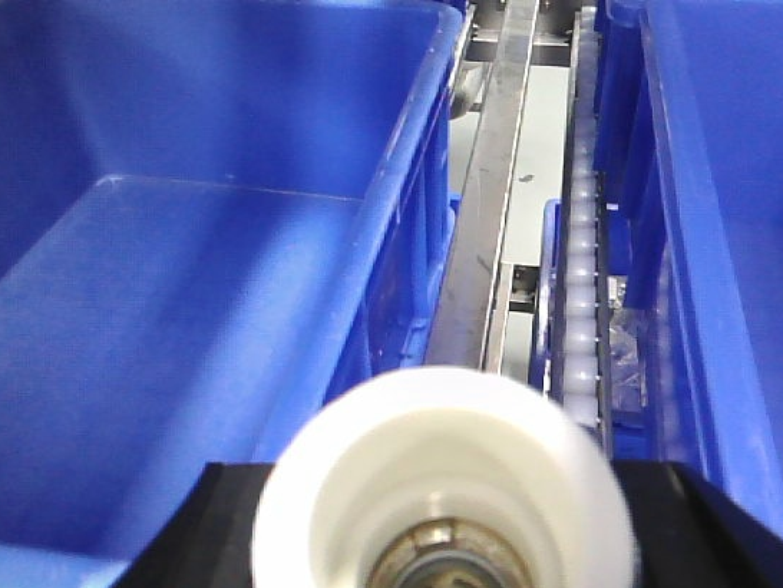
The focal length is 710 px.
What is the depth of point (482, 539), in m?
0.103
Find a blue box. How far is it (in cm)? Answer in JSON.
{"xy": [218, 221], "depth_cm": 57.9}
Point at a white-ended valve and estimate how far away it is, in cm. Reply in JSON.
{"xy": [440, 538], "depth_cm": 10.3}
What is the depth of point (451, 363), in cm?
42.4
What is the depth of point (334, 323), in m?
0.263
